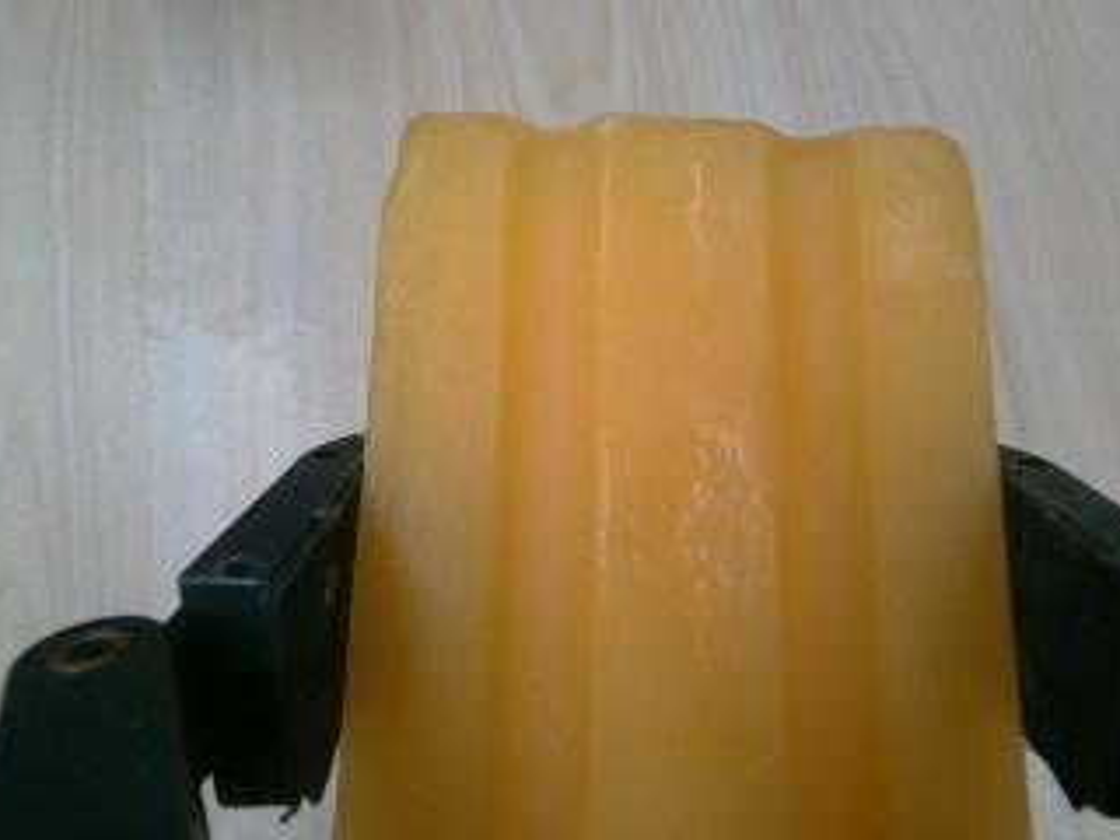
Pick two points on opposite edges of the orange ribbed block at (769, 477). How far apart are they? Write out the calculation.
Real span ~ 6.6 cm
Edges: (369, 477), (995, 477)
Apparent span = 995 - 369 = 626 px
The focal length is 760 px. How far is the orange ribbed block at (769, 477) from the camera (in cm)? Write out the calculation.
Distance from the camera = focal length * real span / apparent span = 760 * 6.6 / 626 = 8.0 cm
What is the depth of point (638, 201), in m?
0.083
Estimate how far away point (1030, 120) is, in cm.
26.9
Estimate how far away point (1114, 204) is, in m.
0.264
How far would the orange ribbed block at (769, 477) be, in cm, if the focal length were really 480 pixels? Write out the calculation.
Distance from the camera = focal length * real span / apparent span = 480 * 6.6 / 626 = 5.1 cm
